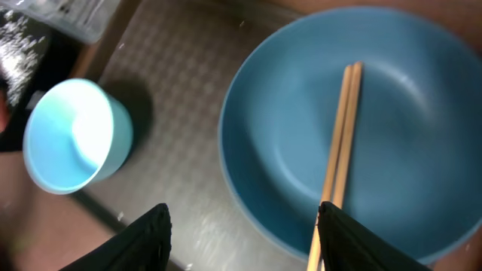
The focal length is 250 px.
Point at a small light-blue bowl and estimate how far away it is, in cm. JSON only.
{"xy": [77, 136], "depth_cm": 30.7}
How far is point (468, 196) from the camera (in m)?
0.17
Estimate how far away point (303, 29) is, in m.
0.21
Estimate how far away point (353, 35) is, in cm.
21.2
